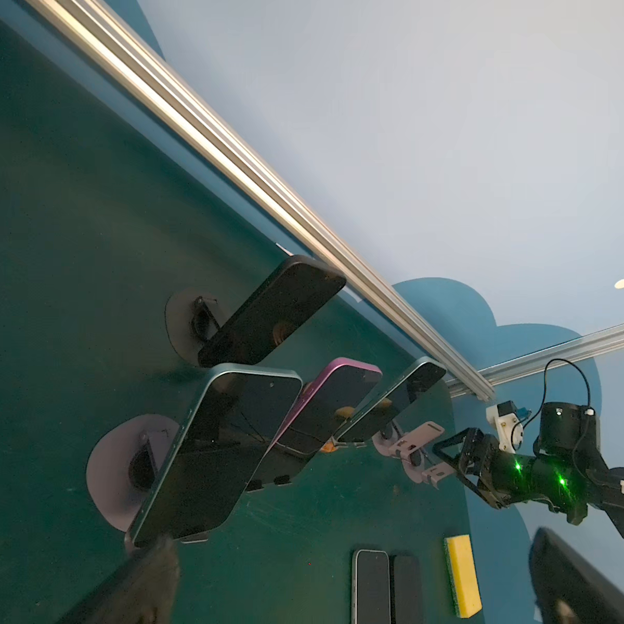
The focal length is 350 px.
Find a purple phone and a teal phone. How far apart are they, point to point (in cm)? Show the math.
Purple phone: at (324, 406), depth ~ 28.6 cm
Teal phone: at (244, 397), depth ~ 21.4 cm
Offset across the image ~ 4.6 cm
Depth offset = 28.6 - 21.4 = 7.2 cm
Total distance = sqrt(offset across the image**2 + depth offset**2) = sqrt(4.6**2 + 7.2**2) = 8.5 cm
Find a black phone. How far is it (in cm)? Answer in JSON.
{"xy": [303, 282], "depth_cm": 28.2}
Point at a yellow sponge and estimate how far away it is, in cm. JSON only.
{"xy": [456, 544], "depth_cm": 62.4}
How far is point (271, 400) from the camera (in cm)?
23.0
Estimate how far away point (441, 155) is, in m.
0.420
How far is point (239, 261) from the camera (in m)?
0.438
